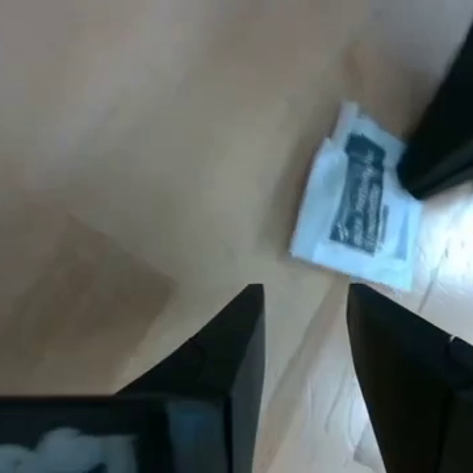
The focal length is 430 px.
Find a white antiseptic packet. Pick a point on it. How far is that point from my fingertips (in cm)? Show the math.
Where the fingertips would meet: pixel (317, 309), depth ≈ 10.9 cm
White antiseptic packet: pixel (354, 237), depth ≈ 13.6 cm
Forward = object depth − fingertip depth = 13.6 − 10.9 = 2.7 cm
Right of the fingertips ≈ 1.4 cm
Down from the fingertips ≈ -1.8 cm
Straight-line distance = √(forward² + right² + down²) = √(2.7² + 1.4² + (-1.8)²) = 3.5 cm
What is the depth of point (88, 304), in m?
0.095
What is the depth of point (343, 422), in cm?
14.0
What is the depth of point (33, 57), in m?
0.087
